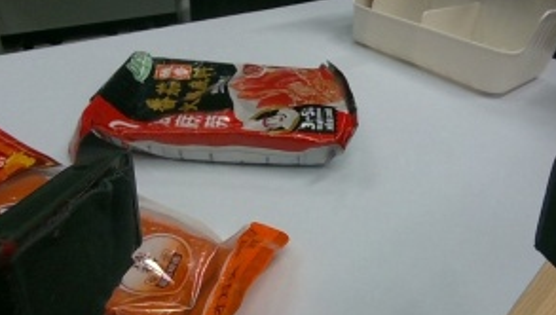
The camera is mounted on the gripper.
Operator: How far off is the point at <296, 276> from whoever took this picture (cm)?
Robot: 22.2 cm.
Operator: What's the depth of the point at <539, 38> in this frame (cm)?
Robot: 40.0 cm.
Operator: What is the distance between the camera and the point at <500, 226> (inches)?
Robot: 10.3 in.
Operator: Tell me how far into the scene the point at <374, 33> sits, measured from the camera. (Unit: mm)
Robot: 503 mm.
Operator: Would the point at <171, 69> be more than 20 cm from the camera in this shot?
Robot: Yes.
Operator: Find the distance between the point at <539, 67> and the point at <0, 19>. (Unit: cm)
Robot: 173.0 cm.
